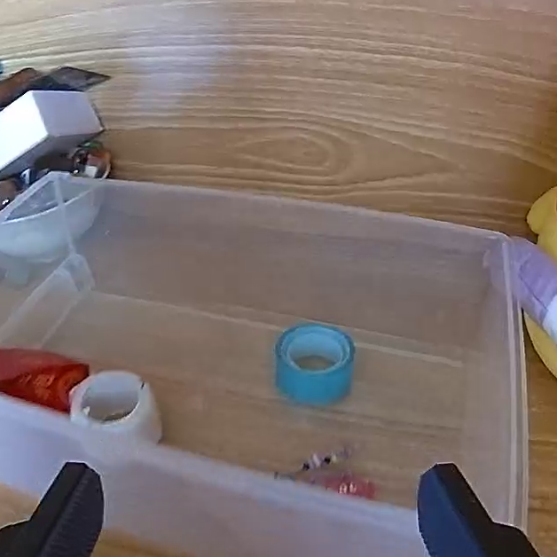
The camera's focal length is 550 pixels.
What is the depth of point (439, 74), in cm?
28.7
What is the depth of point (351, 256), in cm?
26.9
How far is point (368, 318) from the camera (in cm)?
29.0
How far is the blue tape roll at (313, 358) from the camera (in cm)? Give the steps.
Real size ~ 4.0 cm
Opposite edges: (315, 324), (315, 404)
Apparent size = 404 - 324 = 80 px
Distance = focal length * real size / apparent size = 550 * 4.0 / 80 = 27.5 cm
